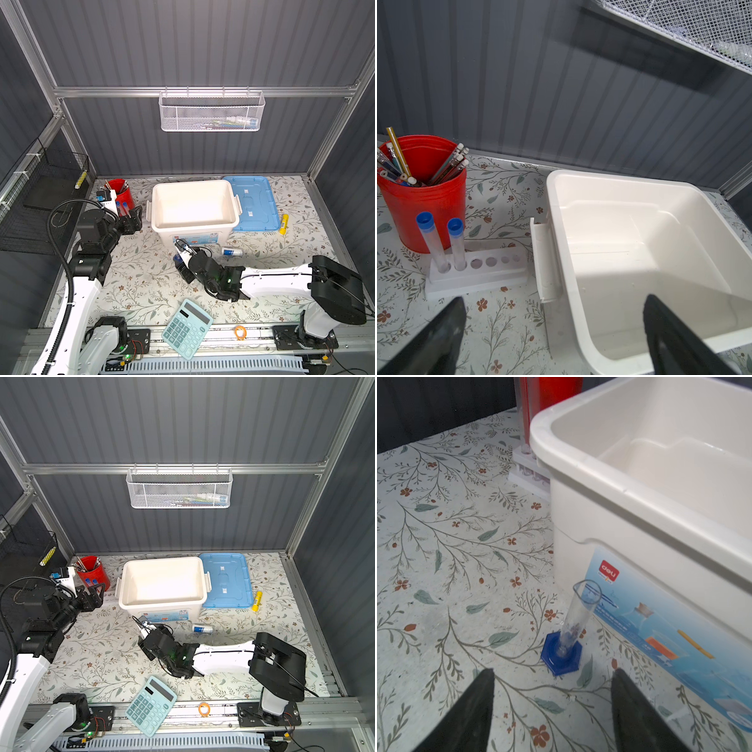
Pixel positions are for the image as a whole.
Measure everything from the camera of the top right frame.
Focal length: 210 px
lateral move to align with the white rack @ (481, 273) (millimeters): left: 106
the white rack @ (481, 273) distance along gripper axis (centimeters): 16.7
